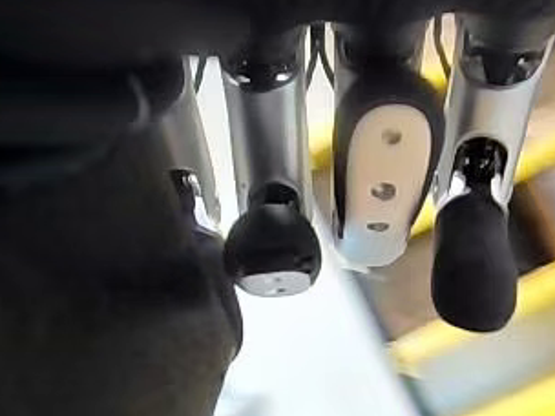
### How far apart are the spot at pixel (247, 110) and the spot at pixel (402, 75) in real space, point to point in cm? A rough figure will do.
3cm

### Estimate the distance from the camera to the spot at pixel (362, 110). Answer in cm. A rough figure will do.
9cm

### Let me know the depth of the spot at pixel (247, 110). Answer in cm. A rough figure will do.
11cm

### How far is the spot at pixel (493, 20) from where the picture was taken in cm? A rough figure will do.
8cm

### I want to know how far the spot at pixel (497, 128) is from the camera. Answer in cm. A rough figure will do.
11cm

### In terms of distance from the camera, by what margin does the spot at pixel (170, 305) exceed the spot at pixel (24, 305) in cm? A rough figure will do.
2cm

